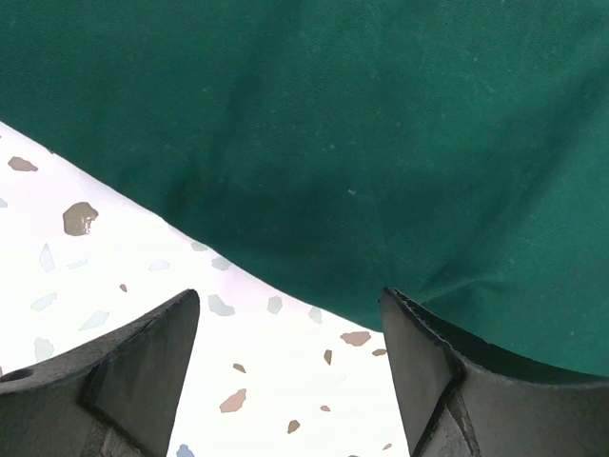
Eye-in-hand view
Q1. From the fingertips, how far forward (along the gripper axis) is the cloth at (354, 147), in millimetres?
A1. 82 millimetres.

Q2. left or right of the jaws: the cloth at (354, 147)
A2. Right.

